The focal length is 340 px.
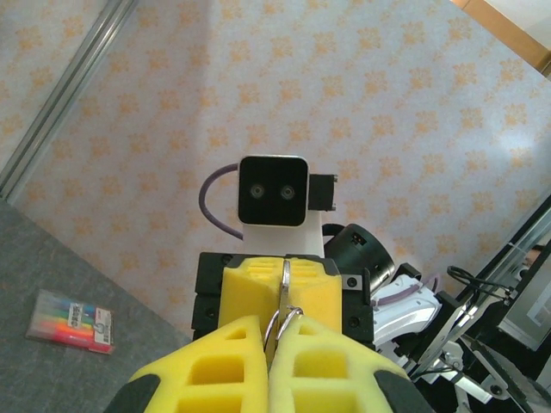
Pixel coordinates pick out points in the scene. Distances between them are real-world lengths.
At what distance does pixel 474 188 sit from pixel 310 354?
2.721 ft

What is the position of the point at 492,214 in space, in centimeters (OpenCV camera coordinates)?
(50.5, 1.7, 76.6)

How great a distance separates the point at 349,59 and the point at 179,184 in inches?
18.89

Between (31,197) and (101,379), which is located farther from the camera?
(31,197)

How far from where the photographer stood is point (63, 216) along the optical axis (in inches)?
32.33

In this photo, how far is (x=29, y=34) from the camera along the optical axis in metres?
0.625

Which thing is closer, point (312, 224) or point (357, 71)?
point (312, 224)

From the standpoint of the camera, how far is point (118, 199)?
810 mm

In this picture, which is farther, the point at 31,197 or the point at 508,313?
the point at 31,197

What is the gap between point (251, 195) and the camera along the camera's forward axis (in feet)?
0.653

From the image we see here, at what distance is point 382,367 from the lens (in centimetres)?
6.3

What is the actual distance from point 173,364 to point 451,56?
2.828ft

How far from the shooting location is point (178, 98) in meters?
0.777

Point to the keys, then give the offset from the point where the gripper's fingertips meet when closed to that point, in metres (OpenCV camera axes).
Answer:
(284, 288), offset (0.003, -0.008, 0.019)

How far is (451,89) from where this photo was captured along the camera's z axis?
740 millimetres

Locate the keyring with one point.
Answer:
[287,320]

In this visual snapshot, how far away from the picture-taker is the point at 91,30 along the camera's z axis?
0.736 meters

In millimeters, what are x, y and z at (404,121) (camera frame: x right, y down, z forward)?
(297, -192, 754)

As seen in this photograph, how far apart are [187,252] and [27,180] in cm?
42.7
